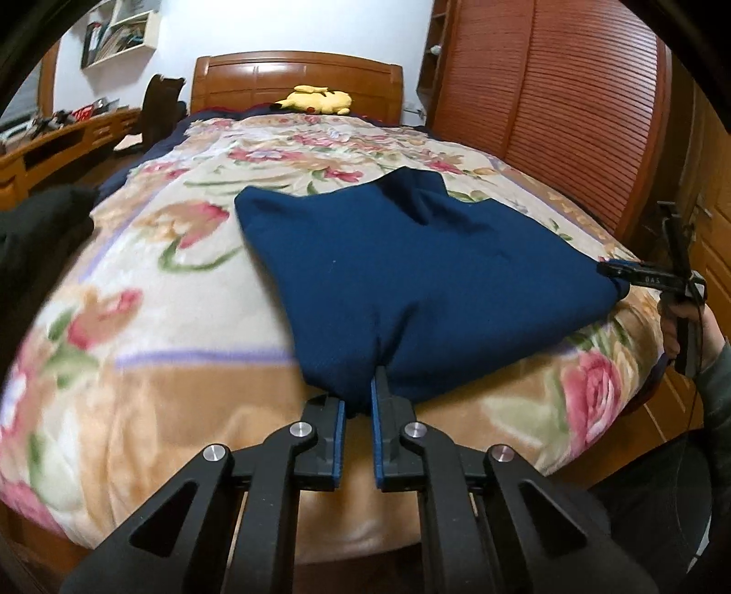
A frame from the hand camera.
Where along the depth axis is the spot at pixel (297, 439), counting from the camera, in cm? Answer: 7.3
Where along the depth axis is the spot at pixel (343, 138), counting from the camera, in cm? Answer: 94.1
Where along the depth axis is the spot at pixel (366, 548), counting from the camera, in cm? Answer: 10.1
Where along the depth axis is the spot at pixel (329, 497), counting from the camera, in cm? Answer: 11.1
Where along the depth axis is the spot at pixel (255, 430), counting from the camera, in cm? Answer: 12.3
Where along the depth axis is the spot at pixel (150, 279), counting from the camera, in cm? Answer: 21.3
